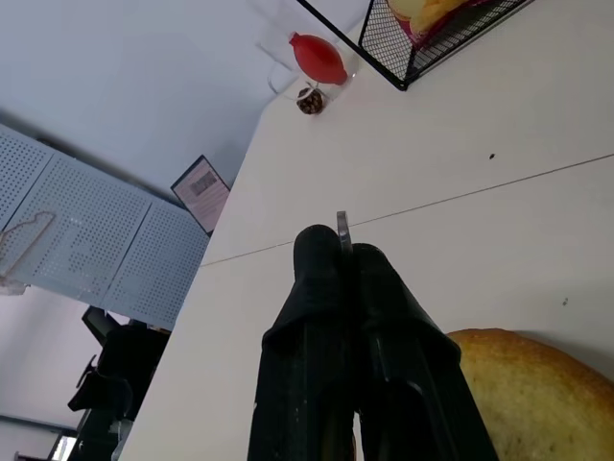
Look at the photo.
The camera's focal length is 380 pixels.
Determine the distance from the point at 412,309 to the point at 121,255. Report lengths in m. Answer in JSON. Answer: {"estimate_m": 1.58}
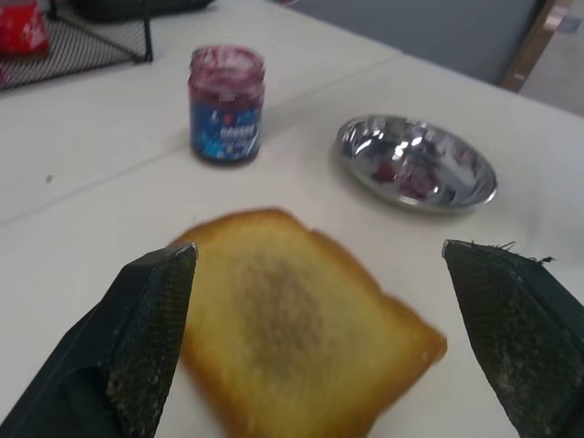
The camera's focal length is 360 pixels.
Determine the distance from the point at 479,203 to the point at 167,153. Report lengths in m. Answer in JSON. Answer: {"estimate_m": 0.25}
